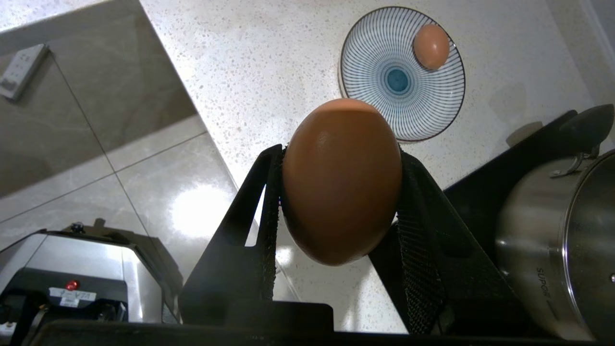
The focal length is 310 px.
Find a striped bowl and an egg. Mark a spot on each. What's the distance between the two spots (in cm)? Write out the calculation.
Striped bowl: pixel (415, 94), depth ≈ 41.3 cm
Egg: pixel (432, 49), depth ≈ 40.0 cm
Gap in the image plane ≈ 5.8 cm
Depth gap = 41.3 − 40.0 = 1.3 cm
Total distance = √(gap in the image plane² + depth gap²) = √(5.8² + 1.3²) = 5.9 cm
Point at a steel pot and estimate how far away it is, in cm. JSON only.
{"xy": [556, 226], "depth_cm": 33.4}
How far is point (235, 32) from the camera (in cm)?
36.2
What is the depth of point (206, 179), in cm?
114.6
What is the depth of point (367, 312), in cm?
37.3
